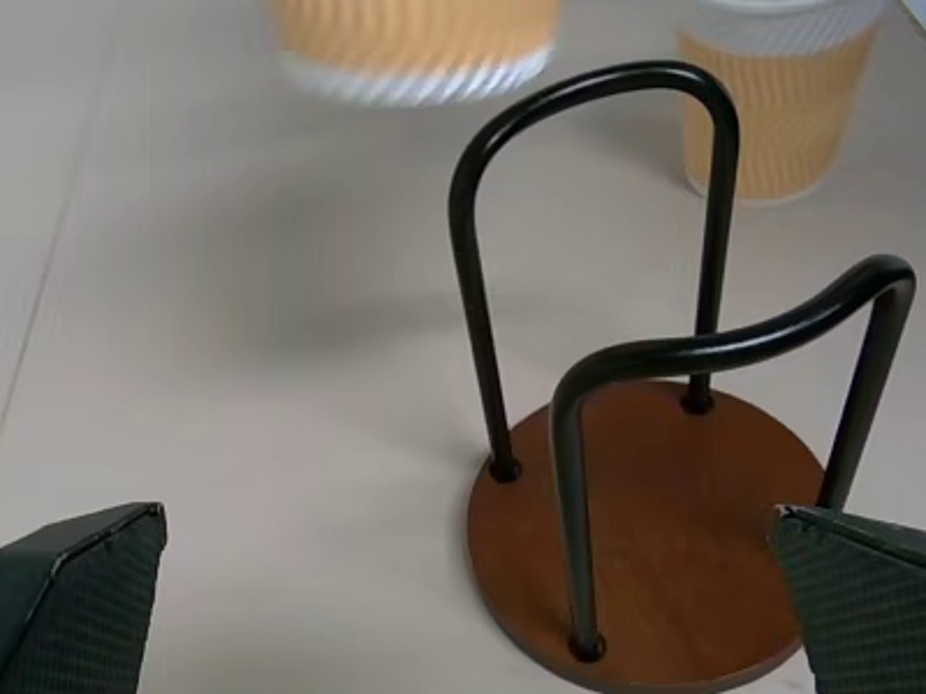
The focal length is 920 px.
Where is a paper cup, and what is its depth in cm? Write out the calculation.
Position in the image: (765, 42)
Opposite edges: (679, 52), (869, 52)
Span in pixels = 869 − 679 = 190 px
Physical span ≈ 6.0 cm
Distance from the camera = focal length × physical span / span in pixels = 920 × 6.0 / 190 = 29.1 cm
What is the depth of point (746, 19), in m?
0.286
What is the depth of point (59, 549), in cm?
7.9
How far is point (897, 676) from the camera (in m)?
0.080
